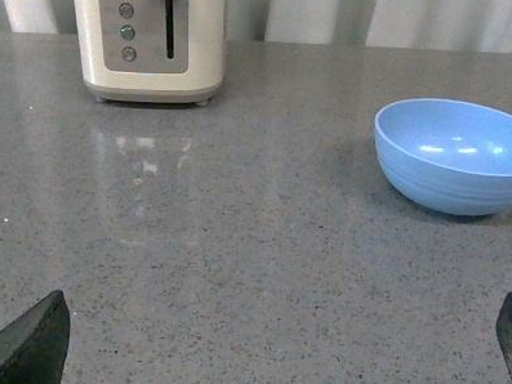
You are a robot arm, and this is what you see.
1. Is the blue bowl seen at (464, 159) further left than the gripper is?
no
2. Looking down the gripper's axis, how far ahead of the tips is the blue bowl? Tell me briefly.
About 0.322 meters, forward only.
